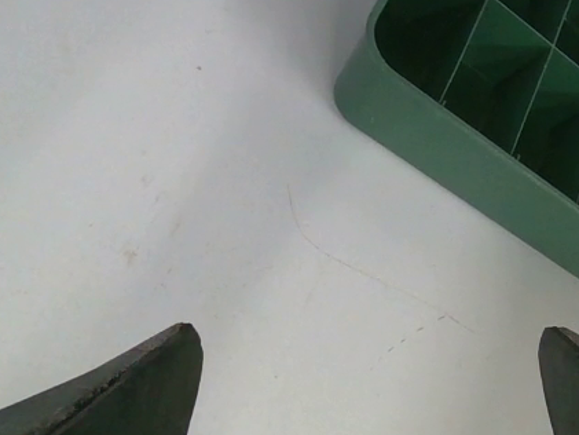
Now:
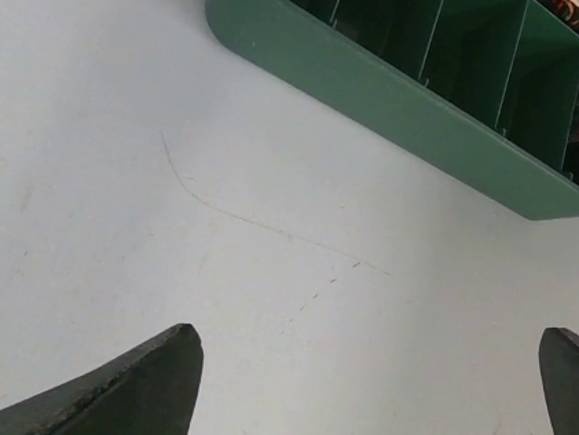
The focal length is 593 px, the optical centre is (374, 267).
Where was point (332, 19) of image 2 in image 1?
[441, 99]
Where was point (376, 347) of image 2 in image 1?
[454, 396]
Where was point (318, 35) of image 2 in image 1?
[429, 111]
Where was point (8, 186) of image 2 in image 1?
[165, 215]
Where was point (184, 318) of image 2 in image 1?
[289, 344]
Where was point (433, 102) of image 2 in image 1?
[523, 174]
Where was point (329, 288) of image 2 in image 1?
[416, 335]
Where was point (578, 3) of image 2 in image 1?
out of view
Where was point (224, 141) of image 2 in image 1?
[338, 197]
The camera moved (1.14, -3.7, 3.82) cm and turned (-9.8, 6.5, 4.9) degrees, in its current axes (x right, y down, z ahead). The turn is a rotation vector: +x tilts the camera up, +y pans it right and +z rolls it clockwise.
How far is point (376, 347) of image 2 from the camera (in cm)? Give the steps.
Same point in image 1: (454, 396)
Lens distortion: small
Corrected for the turn = (454, 396) rotated by (9.8, -6.5, -4.9) degrees = (391, 288)
Disparity in y = 288 - 347 = -59 px
Pixels from centre = 288 - 267 = 21 px
Depth = (focal length × move down - pixels from centre × move ahead) / disparity = (593 × (-3.7) - 21 × 3.82) / (-59) = (-2194.1 - 80.22) / (-59) = -2274.32 / (-59) = 38.5 cm
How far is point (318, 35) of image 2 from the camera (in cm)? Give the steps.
Same point in image 1: (429, 111)
Lens distortion: small
Corrected for the turn = (429, 111) rotated by (9.8, -6.5, -4.9) degrees = (344, -5)
Disparity in y = -5 - 35 = -40 px
Pixels from centre = -5 - 267 = -272 px
Depth = (focal length × move down - pixels from centre × move ahead) / disparity = (593 × (-3.7) - (-272) × 3.82) / (-40) = (-2194.1 - (-1039.04)) / (-40) = -1155.06 / (-40) = 28.9 cm
